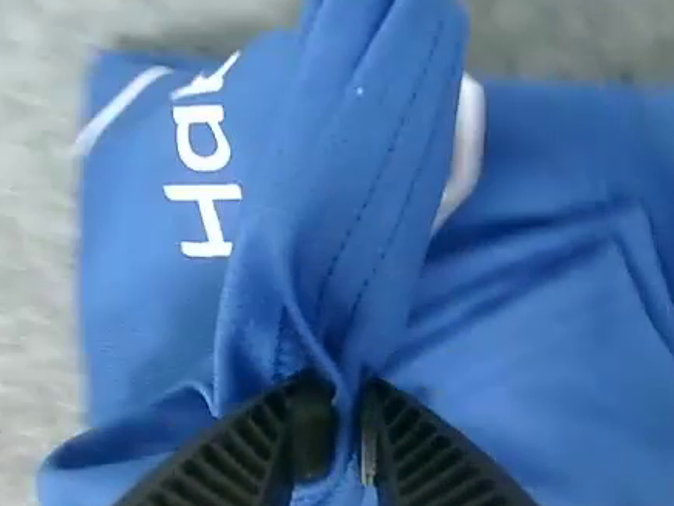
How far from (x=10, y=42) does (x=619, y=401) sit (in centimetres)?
18.7

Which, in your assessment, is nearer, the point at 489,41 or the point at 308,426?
the point at 308,426

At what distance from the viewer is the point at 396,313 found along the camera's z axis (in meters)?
0.14

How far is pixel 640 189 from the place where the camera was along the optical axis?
169 millimetres

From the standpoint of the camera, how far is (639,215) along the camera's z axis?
169mm

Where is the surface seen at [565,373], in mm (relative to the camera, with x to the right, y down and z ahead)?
(58, 31, 173)

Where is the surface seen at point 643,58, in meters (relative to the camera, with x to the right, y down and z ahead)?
(0.078, -0.049, 0.174)

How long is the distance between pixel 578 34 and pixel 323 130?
86mm

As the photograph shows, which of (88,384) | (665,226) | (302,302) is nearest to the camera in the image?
(302,302)

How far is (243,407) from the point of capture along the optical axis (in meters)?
0.12

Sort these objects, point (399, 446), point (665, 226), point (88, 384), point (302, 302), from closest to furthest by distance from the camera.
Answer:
point (399, 446) → point (302, 302) → point (665, 226) → point (88, 384)

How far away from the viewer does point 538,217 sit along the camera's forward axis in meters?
0.17

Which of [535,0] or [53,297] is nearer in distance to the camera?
[535,0]

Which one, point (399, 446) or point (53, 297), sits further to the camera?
point (53, 297)

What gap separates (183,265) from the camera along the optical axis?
0.597 feet

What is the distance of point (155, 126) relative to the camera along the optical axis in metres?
0.18

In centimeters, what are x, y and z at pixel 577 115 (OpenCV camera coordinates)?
(5.9, -3.4, 16.9)

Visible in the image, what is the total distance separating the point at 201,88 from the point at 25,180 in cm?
6.4

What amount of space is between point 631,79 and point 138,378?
0.15 meters

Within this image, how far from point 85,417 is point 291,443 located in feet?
0.39

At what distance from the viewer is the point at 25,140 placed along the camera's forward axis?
0.20 m

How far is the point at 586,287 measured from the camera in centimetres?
17.0

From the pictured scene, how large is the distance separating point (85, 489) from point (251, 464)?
3.21 inches
